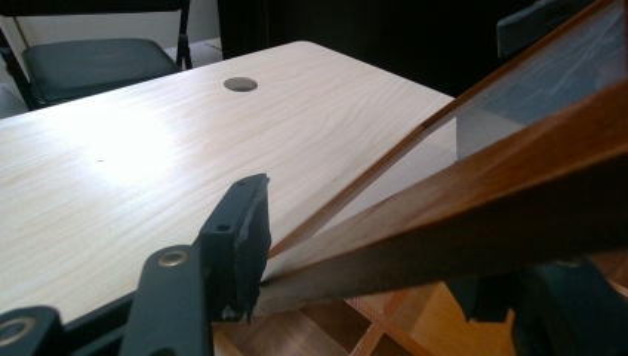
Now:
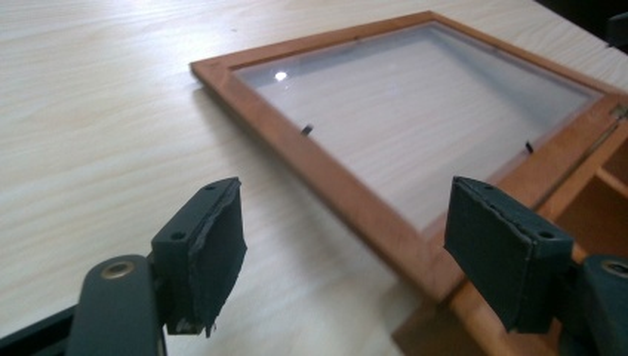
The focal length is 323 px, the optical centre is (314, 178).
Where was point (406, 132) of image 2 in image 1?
hidden
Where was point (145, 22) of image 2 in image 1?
[12, 174]
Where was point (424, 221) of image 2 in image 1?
hidden
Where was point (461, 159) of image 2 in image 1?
[295, 224]
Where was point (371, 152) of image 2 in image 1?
hidden
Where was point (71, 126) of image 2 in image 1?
out of view
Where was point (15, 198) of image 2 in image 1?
out of view
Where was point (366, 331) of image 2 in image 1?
out of view
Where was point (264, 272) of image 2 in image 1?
out of view
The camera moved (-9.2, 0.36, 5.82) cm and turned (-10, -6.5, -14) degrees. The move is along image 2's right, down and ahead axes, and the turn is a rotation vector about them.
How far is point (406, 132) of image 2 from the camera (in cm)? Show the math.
Same point in image 1: hidden, so can't triangulate
Depth ≈ 23.4 cm
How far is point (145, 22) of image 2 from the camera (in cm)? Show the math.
Same point in image 1: (12, 174)
Lens distortion: small
Without the rotation = (12, 174) rotated by (10, 6.5, 14) degrees = (81, 55)
Disparity in x = 81 - 145 = -64 px
Pixels from centre = 81 - 314 = -233 px
Depth = (focal length × move right - pixels from centre × move ahead) / disparity = (323 × (-9.2) - (-233) × 5.82) / (-64) = (-2971.6 - (-1356.06)) / (-64) = -1615.54 / (-64) = 25.2 cm
